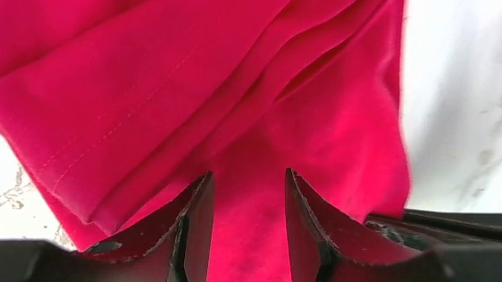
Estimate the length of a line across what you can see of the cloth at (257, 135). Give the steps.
Actual size ≈ 17.8 cm
Edges: (3, 135), (399, 135)
Apparent size = 399 − 3 = 396 px
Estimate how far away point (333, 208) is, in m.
0.101
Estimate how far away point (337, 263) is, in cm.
6.1
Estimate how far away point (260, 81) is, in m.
0.145
